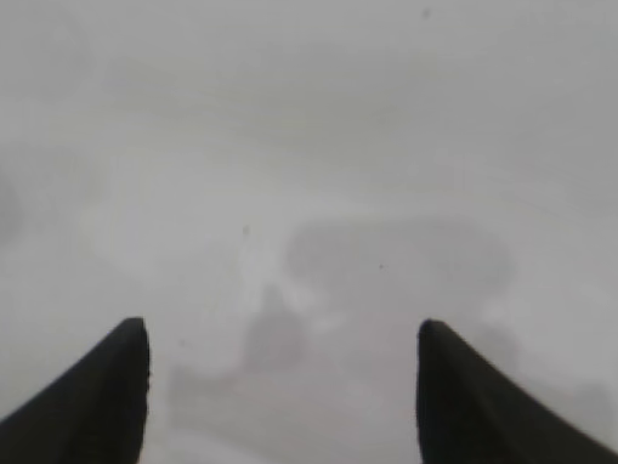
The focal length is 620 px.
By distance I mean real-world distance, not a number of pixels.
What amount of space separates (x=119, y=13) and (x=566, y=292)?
0.258 meters

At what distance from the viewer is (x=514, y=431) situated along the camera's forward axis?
3.34 inches

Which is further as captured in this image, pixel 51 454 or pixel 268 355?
pixel 268 355

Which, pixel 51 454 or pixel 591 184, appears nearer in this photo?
pixel 51 454

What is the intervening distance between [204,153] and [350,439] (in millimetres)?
147

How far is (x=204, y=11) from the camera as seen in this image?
317 millimetres

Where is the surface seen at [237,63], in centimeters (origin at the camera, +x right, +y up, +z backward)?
(-3.6, 8.5, -30.9)

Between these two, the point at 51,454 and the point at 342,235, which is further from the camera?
the point at 342,235

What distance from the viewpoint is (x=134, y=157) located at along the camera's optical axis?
0.308 m

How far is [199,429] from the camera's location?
0.279 meters

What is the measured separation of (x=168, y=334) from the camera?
290mm

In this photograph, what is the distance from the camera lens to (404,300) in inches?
10.97

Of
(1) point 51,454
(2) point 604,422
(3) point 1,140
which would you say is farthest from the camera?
(3) point 1,140

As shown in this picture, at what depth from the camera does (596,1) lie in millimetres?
291

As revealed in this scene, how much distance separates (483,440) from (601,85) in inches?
9.37

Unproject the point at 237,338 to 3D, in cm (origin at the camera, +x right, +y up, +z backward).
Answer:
(-3.3, -4.8, -28.5)

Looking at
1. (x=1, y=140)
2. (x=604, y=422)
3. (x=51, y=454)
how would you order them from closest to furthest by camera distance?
(x=51, y=454) < (x=604, y=422) < (x=1, y=140)

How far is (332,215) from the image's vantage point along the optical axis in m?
0.289

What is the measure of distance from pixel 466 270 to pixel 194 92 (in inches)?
6.18

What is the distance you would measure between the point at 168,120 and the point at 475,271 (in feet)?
0.538

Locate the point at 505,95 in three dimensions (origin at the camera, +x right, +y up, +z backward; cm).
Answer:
(9.0, 6.3, -28.7)

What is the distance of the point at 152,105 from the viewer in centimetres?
31.2

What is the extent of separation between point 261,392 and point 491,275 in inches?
4.45
